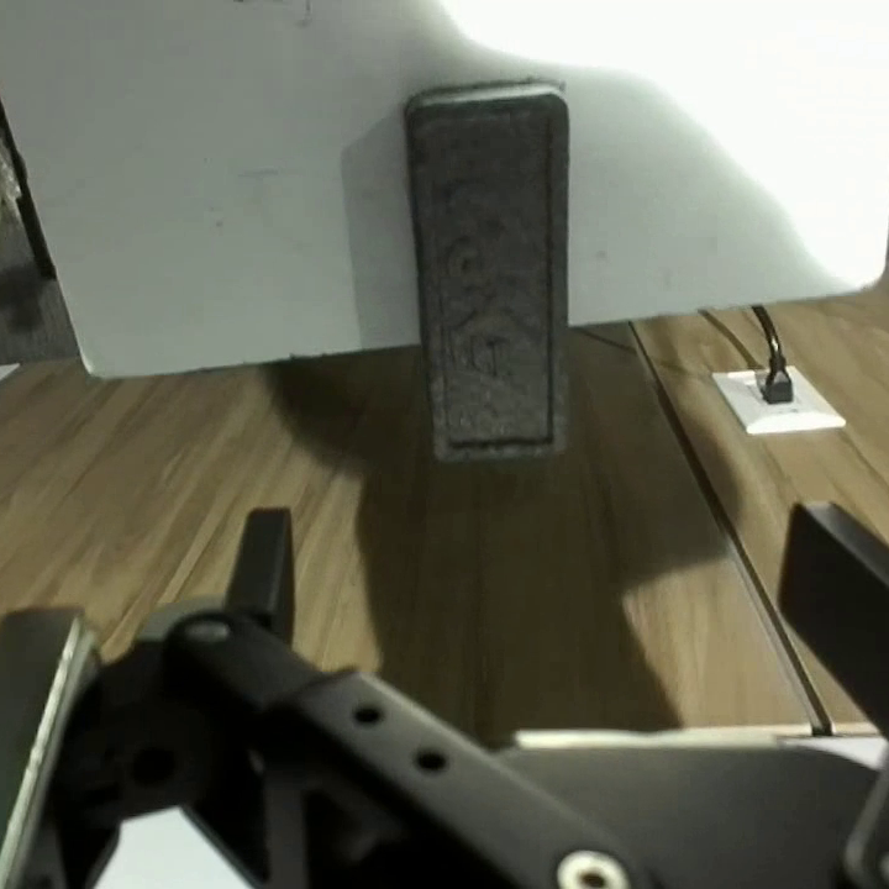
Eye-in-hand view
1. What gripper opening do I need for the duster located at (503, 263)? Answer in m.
About 0.050 metres, judging by the image.
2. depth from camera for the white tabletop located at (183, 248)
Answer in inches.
13.3 inches from the camera.
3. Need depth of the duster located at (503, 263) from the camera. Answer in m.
That's 0.304 metres.
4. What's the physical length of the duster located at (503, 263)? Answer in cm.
13.0 centimetres.
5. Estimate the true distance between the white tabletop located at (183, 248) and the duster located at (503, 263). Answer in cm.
Estimated: 12.0 centimetres.
